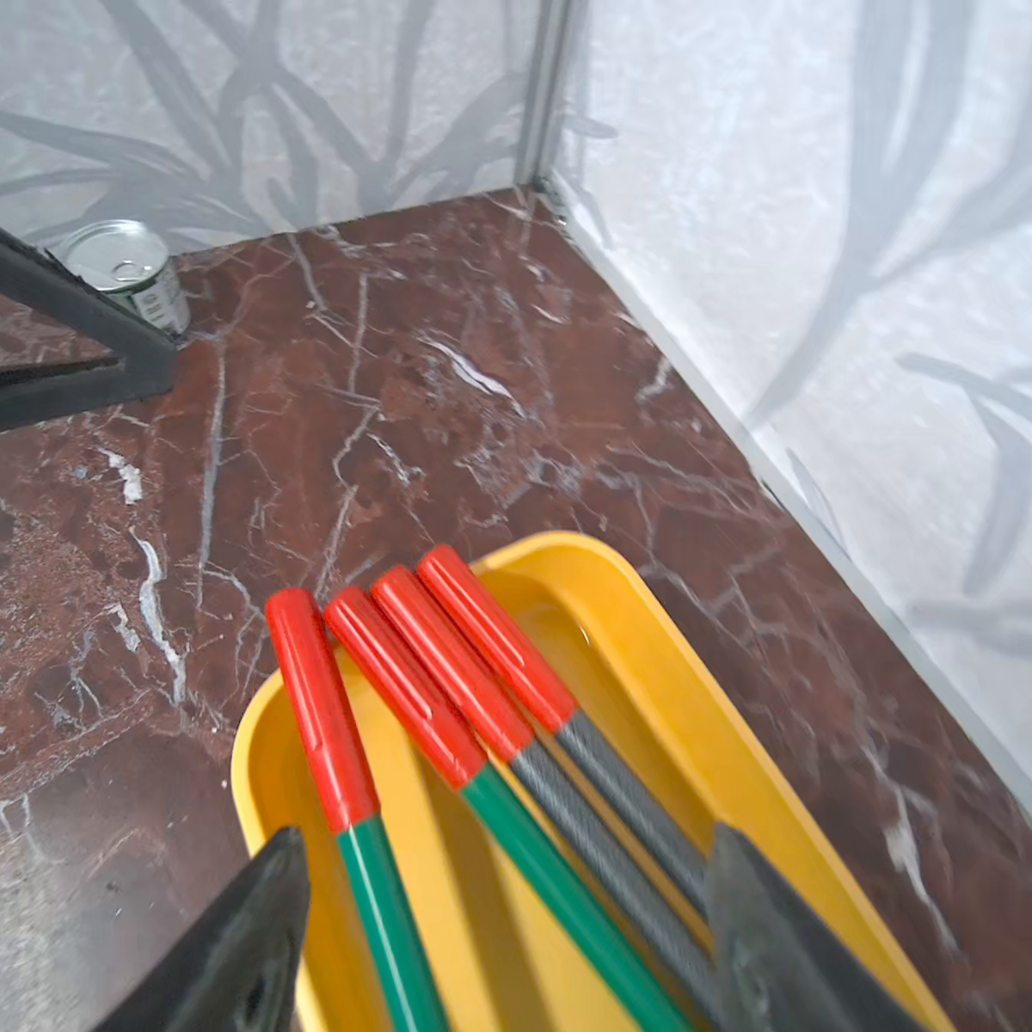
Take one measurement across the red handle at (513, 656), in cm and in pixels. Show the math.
True size ≈ 11.2 cm
Endpoints: (427, 554), (567, 720)
Size in the image = √((567 - 427)² + (720 - 554)²) = 217 px
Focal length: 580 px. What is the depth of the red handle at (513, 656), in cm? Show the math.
Distance from the camera = focal length × true size / size in the image = 580 × 11.2 / 217 = 29.9 cm
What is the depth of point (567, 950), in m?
0.32
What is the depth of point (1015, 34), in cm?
31.3
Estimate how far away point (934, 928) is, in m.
0.36
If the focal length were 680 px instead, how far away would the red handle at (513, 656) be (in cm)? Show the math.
Distance from the camera = focal length × true size / size in the image = 680 × 11.2 / 217 = 35.1 cm
